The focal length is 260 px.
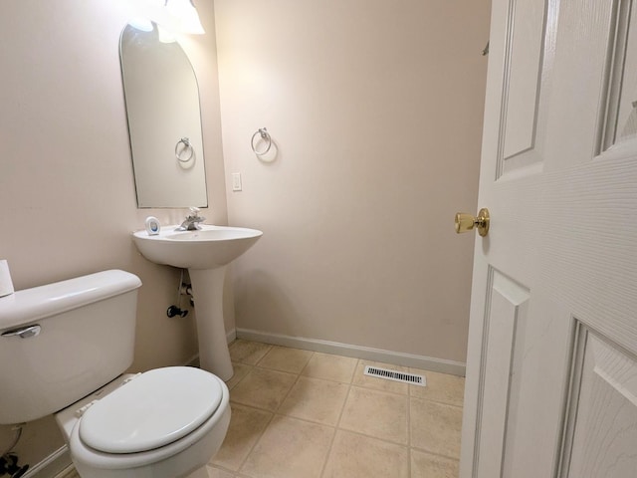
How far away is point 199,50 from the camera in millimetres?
1490

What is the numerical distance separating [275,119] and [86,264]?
118 cm

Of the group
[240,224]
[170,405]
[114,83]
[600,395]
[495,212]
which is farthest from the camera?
[240,224]

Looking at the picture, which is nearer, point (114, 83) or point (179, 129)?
point (114, 83)

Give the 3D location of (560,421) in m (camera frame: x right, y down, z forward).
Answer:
(0.31, 0.24, 0.33)

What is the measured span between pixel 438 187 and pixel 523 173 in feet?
3.17

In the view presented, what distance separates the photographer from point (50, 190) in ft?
2.89

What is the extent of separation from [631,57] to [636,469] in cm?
39

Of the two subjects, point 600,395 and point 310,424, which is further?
point 310,424

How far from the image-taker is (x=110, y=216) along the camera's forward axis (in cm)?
107

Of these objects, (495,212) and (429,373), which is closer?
(495,212)

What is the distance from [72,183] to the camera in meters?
0.94

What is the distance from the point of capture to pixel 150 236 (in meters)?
1.12

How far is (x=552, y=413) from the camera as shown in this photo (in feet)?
1.14

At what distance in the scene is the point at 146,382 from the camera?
2.61 ft

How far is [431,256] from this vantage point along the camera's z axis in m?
1.42

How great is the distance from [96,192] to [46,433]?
877 mm

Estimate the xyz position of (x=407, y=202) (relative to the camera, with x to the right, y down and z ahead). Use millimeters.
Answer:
(493, -201, 1420)

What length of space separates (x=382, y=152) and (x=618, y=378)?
1315 millimetres

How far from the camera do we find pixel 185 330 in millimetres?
1475

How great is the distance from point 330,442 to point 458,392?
0.73 meters

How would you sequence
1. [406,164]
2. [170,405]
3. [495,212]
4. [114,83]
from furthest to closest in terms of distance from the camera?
1. [406,164]
2. [114,83]
3. [170,405]
4. [495,212]

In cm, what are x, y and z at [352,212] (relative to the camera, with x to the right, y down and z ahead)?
(20, -16, 152)
